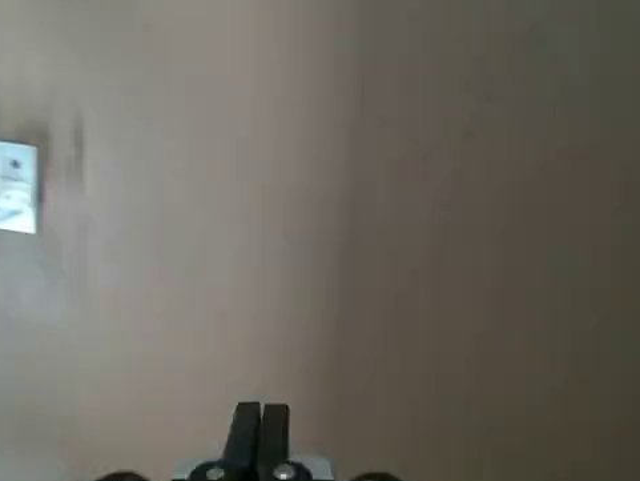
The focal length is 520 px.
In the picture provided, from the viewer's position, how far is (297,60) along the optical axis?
0.54 metres

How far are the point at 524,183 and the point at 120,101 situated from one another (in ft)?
1.46

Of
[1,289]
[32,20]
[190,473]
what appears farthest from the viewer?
[1,289]

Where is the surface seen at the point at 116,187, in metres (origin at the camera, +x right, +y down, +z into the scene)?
(-0.229, -0.060, 0.567)

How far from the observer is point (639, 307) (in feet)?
1.97

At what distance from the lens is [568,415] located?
63.5cm

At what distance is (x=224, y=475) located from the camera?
0.11 metres

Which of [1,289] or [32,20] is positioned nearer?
[32,20]

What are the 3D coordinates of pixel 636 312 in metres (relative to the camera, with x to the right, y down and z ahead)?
(0.361, 0.082, 0.603)

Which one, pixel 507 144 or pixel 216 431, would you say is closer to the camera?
pixel 507 144

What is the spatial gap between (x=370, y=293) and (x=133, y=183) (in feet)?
0.97

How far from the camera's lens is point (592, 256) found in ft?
1.92

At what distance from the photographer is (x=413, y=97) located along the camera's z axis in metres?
0.55

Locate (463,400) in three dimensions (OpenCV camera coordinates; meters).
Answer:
(0.174, 0.194, 0.631)

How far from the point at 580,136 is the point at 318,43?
292 mm

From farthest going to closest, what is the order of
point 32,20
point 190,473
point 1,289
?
point 1,289 > point 32,20 > point 190,473

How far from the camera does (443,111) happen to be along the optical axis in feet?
1.80

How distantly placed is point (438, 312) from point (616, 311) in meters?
0.20

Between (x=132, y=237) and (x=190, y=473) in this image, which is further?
(x=132, y=237)

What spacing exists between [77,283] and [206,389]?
0.20 m

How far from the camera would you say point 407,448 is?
64.9 cm

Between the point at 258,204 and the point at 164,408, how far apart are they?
0.29m

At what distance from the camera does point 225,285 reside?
1.955 feet
